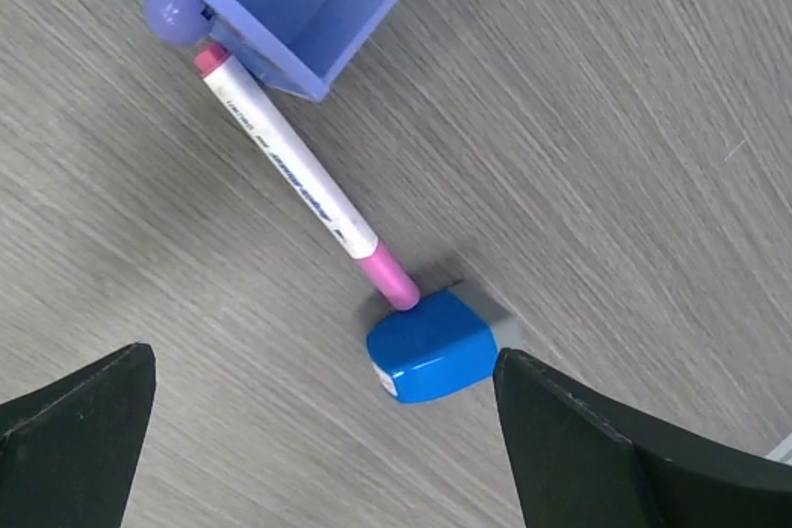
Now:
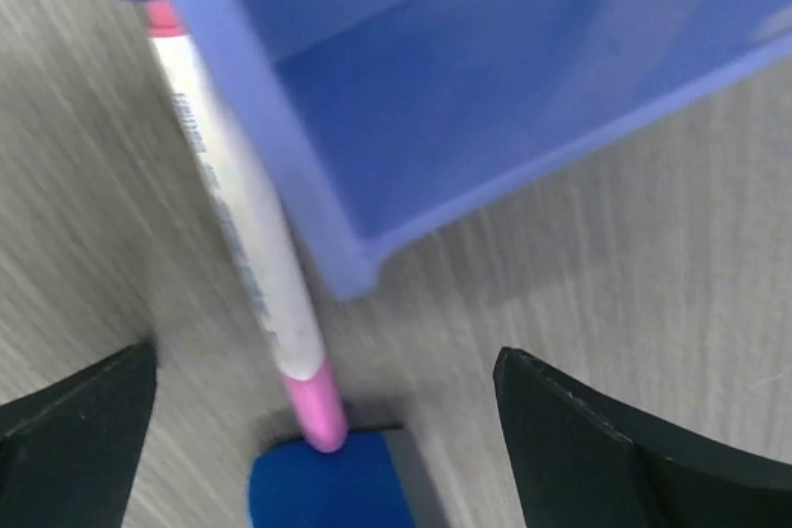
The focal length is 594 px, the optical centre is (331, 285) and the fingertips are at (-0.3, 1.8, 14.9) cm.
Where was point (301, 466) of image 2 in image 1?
[400, 325]
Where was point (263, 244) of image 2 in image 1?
[307, 171]
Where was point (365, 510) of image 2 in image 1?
[448, 326]
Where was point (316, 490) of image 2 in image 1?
[415, 331]
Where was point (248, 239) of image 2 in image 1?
[296, 170]
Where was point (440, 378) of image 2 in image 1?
[469, 234]
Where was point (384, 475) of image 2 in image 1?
[458, 309]
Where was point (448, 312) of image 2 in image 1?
[447, 180]
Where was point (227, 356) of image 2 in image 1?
[318, 265]
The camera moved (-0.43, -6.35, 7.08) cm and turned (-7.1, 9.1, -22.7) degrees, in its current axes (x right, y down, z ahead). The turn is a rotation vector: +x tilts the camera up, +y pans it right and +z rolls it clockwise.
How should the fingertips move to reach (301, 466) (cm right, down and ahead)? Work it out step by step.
Same point in image 1: (400, 325)
Lens distortion: small
Without the rotation = (400, 325) rotated by (7.1, -9.1, 22.7) degrees = (301, 258)
Disparity in y = 258 - 466 = -208 px
Pixels from centre = 258 - 285 = -27 px
Depth = (focal length * move down - pixels from centre * move ahead) / disparity = (594 * (-6.35) - (-27) * 7.08) / (-208) = (-3771.9 - (-191.16)) / (-208) = -3580.74 / (-208) = 17.2 cm
Right of the camera = (x - centre x) * depth / focal length = (301 - 331) * 17.2 / 594 = -0.9 cm
Down from the camera = (y - centre y) * depth / focal length = (466 - 285) * 17.2 / 594 = 5.2 cm
From the fingertips = (right, down, depth) - fingertips = (-0.9, 5.2, 17.2) - (-0.3, 1.8, 14.9) = (-0.6, 3.4, 2.3) cm
If I closed now, would that point be between the fingertips? no
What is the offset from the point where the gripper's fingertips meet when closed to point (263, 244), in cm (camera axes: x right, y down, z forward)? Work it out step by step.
Same point in image 1: (307, 171)
Lens distortion: small
Without the rotation = (307, 171) rotated by (7.1, -9.1, 22.7) degrees = (275, 73)
Disparity in y = 73 - 244 = -171 px
Pixels from centre = 73 - 285 = -212 px
Depth = (focal length * move down - pixels from centre * move ahead) / disparity = (594 * (-6.35) - (-212) * 7.08) / (-171) = (-3771.9 - (-1500.96)) / (-171) = -2270.94 / (-171) = 13.3 cm
Right of the camera = (x - centre x) * depth / focal length = (263 - 331) * 13.3 / 594 = -1.5 cm
Down from the camera = (y - centre y) * depth / focal length = (244 - 285) * 13.3 / 594 = -0.9 cm
From the fingertips = (right, down, depth) - fingertips = (-1.5, -0.9, 13.3) - (-0.3, 1.8, 14.9) = (-1.2, -2.7, -1.6) cm
If I closed now, would that point be between the fingertips? no
